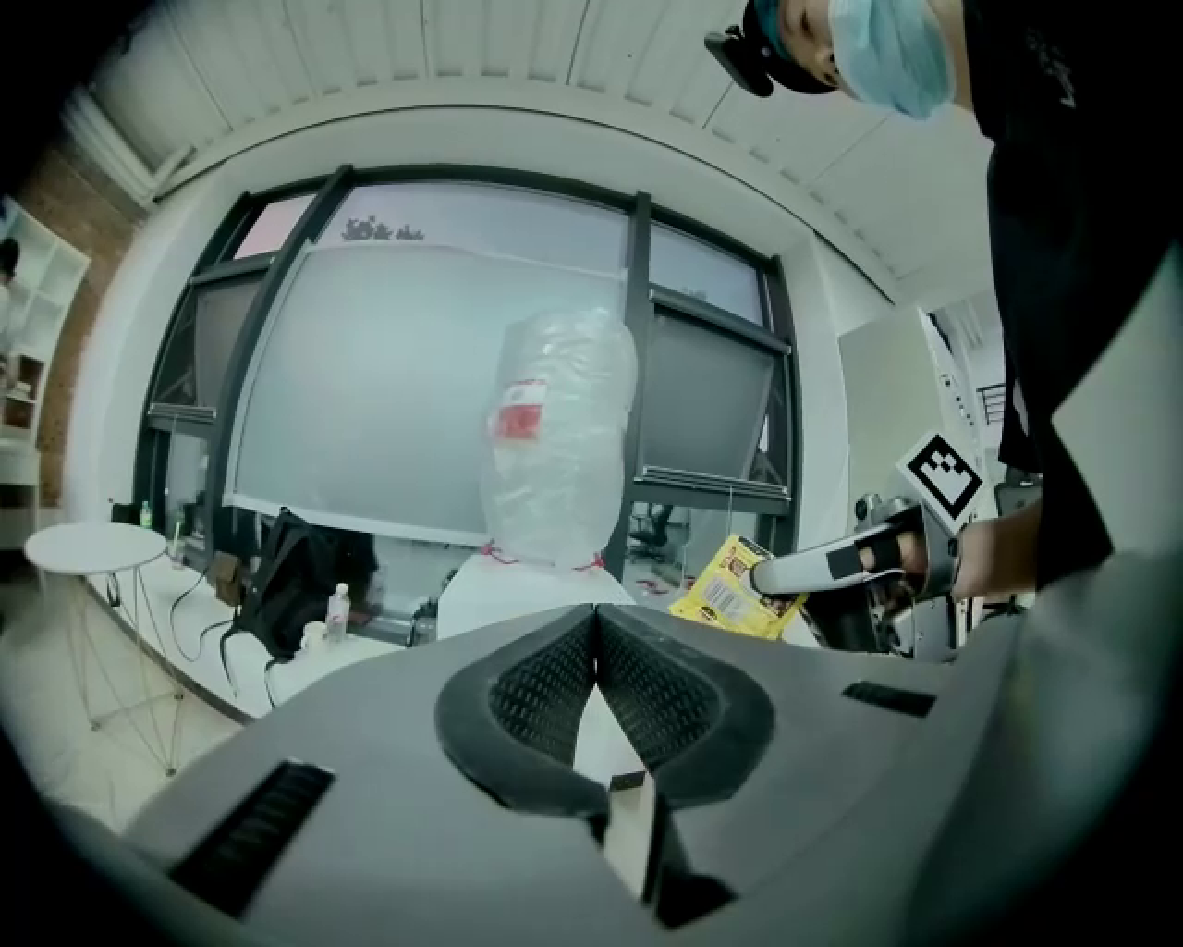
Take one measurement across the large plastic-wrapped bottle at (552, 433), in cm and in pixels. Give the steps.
Physical size ≈ 22.9 cm
Opposite edges: (489, 426), (621, 442)
Apparent size = √((621 - 489)² + (442 - 426)²) = 133 px
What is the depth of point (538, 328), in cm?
45.9
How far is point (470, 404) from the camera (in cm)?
104.4
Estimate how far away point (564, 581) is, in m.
0.47
